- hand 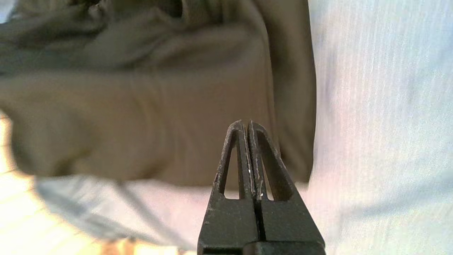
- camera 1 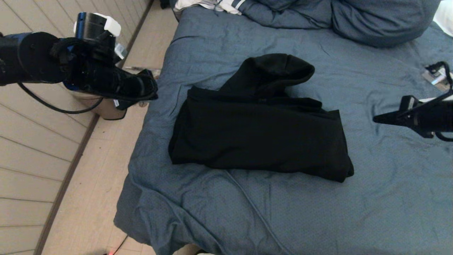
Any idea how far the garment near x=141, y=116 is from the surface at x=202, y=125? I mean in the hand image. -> 7.6 centimetres.
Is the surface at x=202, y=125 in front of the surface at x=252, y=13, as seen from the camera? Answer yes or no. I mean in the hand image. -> No.
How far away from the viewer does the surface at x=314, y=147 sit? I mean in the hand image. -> 26.7 centimetres.
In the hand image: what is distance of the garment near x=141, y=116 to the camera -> 26.7 centimetres.
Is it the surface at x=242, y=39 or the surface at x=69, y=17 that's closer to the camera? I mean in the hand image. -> The surface at x=242, y=39.
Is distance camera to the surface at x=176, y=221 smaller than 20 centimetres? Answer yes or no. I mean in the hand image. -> No.
